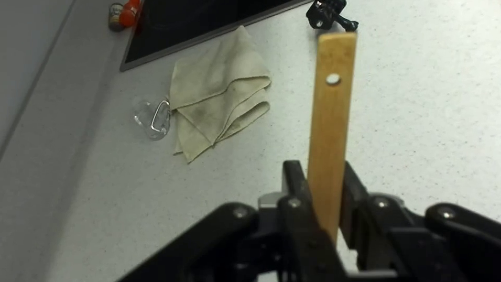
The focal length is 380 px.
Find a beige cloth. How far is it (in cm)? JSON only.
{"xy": [219, 102], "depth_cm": 51.2}
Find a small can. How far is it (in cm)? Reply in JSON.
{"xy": [117, 26], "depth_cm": 77.8}
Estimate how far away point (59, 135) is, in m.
0.619
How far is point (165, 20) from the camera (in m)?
0.718
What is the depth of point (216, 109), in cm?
50.8
